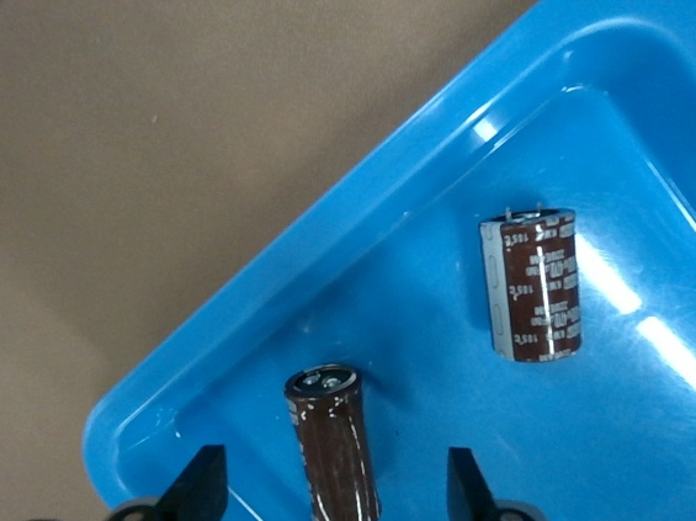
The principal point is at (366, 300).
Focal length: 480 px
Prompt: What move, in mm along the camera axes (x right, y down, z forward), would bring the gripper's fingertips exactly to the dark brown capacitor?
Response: [-1, -7, 10]

